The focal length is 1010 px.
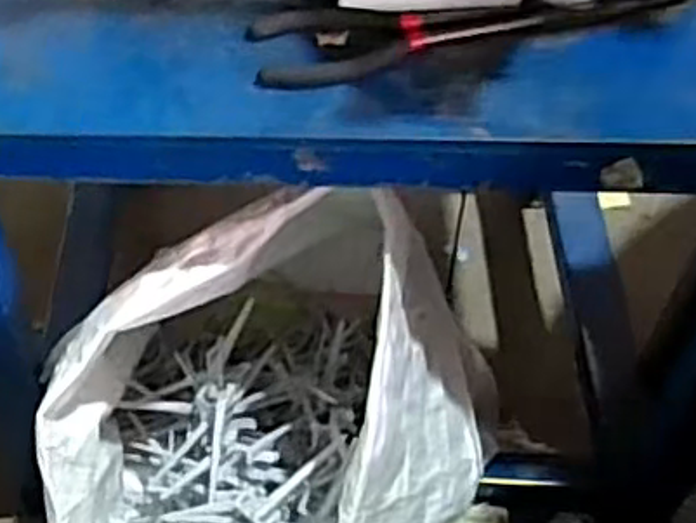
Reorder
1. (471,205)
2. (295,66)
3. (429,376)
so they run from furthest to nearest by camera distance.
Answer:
(471,205)
(429,376)
(295,66)

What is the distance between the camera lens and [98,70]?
613mm

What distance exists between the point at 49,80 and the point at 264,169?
146mm

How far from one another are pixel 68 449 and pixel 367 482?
0.211 m

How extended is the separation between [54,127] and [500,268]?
90.0cm

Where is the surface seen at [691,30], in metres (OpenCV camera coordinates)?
(0.213, -0.144, 0.661)

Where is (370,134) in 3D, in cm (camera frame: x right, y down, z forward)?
(1.2, -7.3, 58.9)

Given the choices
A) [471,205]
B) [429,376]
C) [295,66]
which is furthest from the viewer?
[471,205]

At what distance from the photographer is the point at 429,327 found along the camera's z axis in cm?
79.6

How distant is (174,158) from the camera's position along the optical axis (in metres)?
0.592

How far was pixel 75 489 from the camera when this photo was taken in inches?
27.70

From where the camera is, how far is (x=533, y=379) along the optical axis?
1.345m

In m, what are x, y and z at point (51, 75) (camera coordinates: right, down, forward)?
(-0.184, -0.115, 0.610)

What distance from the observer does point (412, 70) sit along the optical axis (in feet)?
2.052

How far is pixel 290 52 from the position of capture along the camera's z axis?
2.036 feet

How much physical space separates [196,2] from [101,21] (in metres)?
0.063

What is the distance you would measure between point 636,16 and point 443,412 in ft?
1.094

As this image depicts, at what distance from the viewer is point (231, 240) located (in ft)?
2.251

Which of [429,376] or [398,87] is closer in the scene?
[398,87]

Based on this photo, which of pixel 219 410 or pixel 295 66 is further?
pixel 219 410

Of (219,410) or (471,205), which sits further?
(471,205)

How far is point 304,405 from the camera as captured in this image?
0.863 meters

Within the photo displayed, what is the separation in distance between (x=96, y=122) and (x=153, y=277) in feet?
0.448
